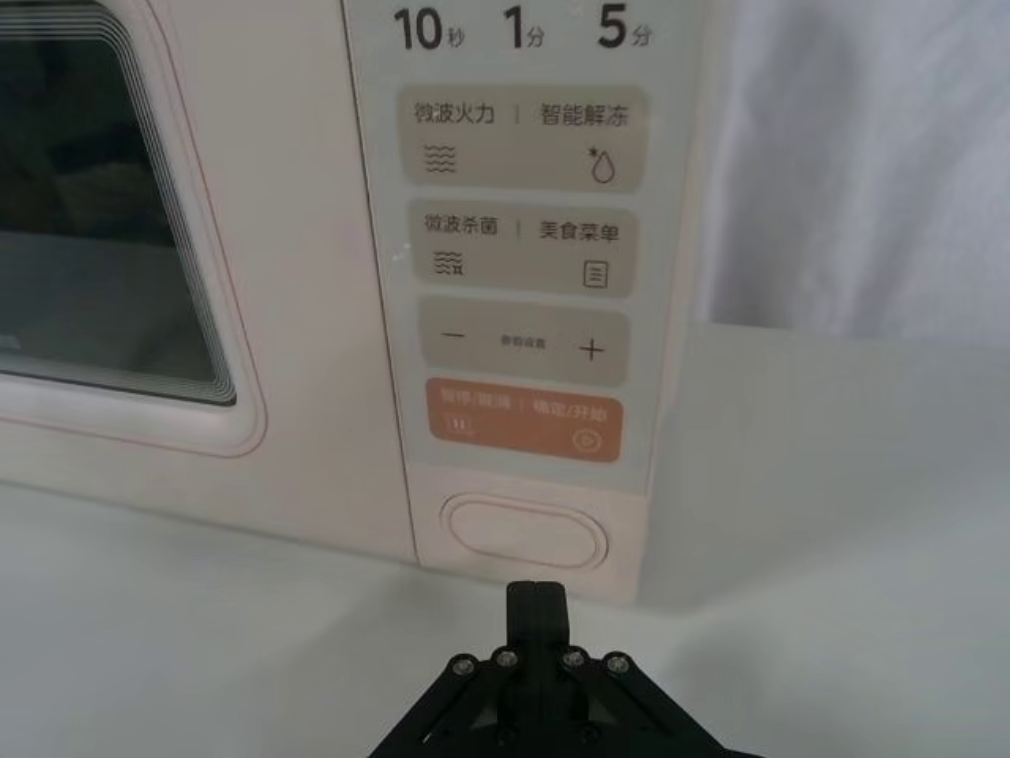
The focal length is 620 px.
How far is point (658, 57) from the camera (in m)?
0.127
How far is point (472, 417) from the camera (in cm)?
18.9
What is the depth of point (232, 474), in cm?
23.6
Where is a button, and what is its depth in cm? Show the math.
Position in the image: (513, 529)
Edge pixels: (443, 518), (605, 546)
Apparent span = sqrt((605 - 443)**2 + (546 - 518)**2) = 164 px
Physical span ~ 5.6 cm
Distance = focal length * physical span / apparent span = 620 * 5.6 / 164 = 21.2 cm
